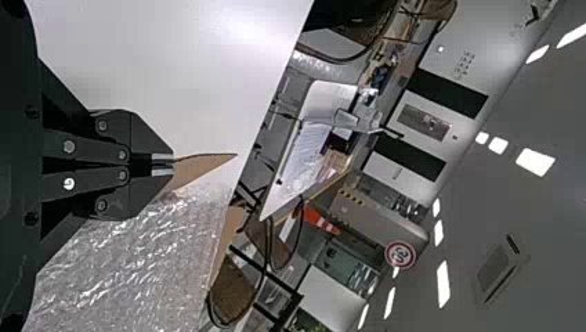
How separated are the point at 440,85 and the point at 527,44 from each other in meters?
2.23

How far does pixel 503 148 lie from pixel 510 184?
1655 millimetres

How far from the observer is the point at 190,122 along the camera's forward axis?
0.39 m

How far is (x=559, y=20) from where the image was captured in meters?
7.32

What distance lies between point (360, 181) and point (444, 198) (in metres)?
2.75

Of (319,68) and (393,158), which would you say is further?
(393,158)

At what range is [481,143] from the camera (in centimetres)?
795.0

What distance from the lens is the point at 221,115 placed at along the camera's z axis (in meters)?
0.44

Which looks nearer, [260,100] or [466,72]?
[260,100]

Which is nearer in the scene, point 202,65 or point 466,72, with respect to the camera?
point 202,65

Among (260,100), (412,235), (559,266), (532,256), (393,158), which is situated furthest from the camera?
(393,158)

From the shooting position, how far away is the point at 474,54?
8348 millimetres

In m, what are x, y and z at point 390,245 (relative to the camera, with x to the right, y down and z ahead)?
(1.531, 1.274, 4.707)

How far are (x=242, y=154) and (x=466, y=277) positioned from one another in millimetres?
4822

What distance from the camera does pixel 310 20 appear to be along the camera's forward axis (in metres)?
1.13

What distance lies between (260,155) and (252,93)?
77.3cm

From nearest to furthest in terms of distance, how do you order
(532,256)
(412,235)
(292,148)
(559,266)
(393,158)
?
1. (292,148)
2. (559,266)
3. (532,256)
4. (412,235)
5. (393,158)

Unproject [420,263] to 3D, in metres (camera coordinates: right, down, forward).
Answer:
(2.909, 2.254, 6.793)

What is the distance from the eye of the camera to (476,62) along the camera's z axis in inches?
330.17

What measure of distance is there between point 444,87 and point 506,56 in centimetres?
167.3

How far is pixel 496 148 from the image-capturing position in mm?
6388

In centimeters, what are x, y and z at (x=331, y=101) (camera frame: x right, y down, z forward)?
(15.6, -26.3, 124.4)

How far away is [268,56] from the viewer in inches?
18.37
